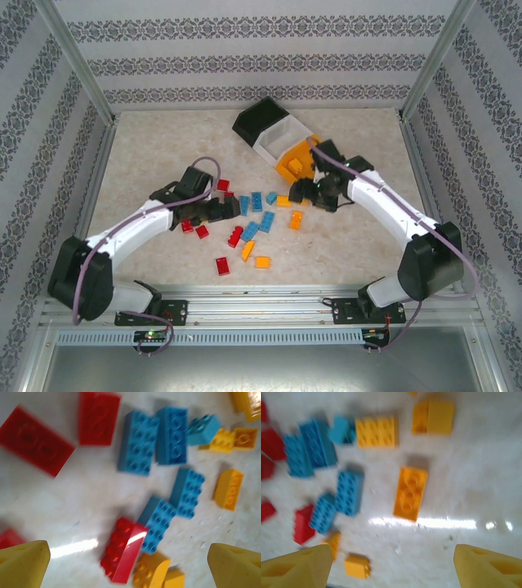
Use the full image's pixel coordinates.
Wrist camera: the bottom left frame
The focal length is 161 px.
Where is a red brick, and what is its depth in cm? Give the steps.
Pixel: (122, 549)
Edges: (110, 580), (133, 522)
Span in pixels = √((133 − 110)² + (580 − 522)²) = 62 px
Real span ≈ 6.3 cm
Depth = focal length × real span / span in pixels = 161 × 6.3 / 62 = 16.4 cm
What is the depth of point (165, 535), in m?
0.226
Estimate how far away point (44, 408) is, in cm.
14.0
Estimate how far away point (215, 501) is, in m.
0.268
